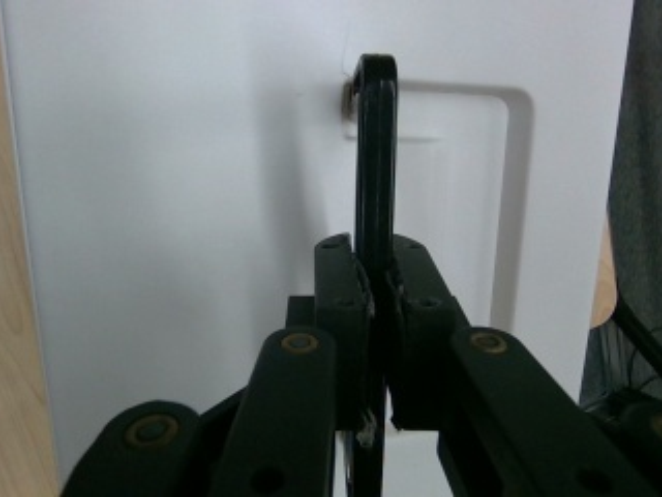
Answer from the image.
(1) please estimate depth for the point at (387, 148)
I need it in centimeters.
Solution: about 9.2 cm
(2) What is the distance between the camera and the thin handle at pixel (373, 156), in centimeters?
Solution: about 9.2 cm
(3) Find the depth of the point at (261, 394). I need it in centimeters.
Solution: about 6.1 cm
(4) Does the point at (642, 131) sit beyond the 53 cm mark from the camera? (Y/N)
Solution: Y
